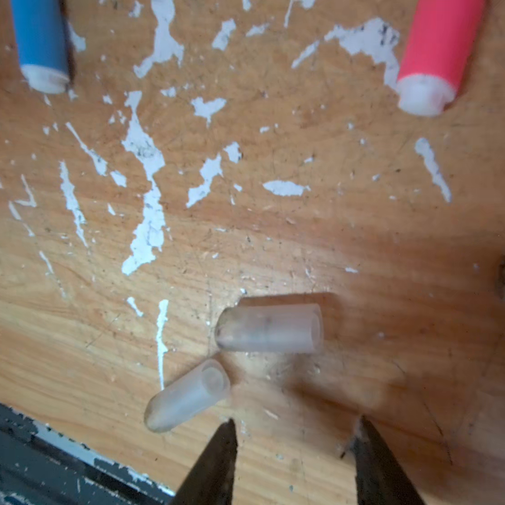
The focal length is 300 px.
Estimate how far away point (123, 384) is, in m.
0.147
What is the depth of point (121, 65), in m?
0.121
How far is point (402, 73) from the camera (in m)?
0.080
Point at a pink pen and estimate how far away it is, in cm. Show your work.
Location: (446, 21)
Opposite edges: (406, 46), (466, 62)
Size in pixels = sqrt((466 - 406)^2 + (62 - 46)^2) = 62 px
True size: about 1.5 cm
Distance from the camera = focal length * true size / size in pixels = 300 * 1.5 / 62 = 7.3 cm
